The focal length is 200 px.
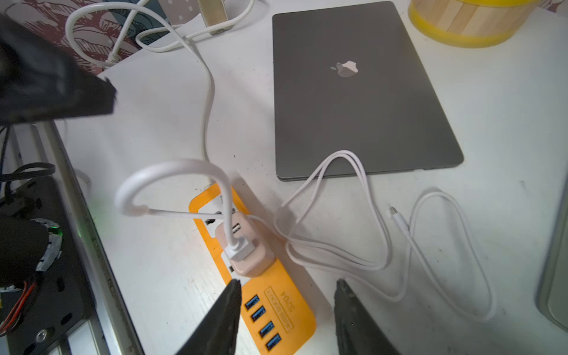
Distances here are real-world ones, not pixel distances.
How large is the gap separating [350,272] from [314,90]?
0.22 metres

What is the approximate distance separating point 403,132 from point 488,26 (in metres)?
0.20

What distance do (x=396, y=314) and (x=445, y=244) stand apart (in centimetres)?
8.3

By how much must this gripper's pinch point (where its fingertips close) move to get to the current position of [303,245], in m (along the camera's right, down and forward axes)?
(0.021, 0.017, 0.114)

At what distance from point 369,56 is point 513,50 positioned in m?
0.22

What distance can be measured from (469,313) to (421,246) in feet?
0.20

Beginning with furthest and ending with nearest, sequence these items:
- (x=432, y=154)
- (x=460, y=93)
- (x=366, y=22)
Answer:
1. (x=366, y=22)
2. (x=460, y=93)
3. (x=432, y=154)

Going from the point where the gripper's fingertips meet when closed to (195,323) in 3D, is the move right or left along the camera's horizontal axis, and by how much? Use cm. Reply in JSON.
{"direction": "left", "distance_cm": 8.5}

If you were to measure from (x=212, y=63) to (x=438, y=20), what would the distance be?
1.191 feet

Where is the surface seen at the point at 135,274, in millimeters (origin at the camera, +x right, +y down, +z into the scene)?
(-157, 97, 211)

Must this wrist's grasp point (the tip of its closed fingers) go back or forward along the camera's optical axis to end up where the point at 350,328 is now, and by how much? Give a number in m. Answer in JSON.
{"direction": "back", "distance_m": 0.024}

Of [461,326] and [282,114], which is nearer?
[461,326]

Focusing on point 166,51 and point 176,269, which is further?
point 166,51

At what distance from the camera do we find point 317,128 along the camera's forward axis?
256 millimetres

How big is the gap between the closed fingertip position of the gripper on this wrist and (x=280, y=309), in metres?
0.09

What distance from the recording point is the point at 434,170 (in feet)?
0.76

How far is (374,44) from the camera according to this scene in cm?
31.2

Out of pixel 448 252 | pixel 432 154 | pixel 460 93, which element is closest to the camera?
pixel 448 252

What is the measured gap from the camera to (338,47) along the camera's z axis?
31.5cm

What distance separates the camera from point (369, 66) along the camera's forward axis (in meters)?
0.29

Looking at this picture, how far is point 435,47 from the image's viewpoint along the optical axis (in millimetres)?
315

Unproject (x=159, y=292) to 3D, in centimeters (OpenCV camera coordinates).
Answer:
(-12.7, 11.0, 20.2)

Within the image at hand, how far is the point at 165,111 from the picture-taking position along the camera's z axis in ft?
0.98

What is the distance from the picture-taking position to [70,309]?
0.631ft

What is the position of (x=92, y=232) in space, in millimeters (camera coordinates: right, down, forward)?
(-228, 63, 237)

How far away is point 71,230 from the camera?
0.766 feet

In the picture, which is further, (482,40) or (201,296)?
(482,40)
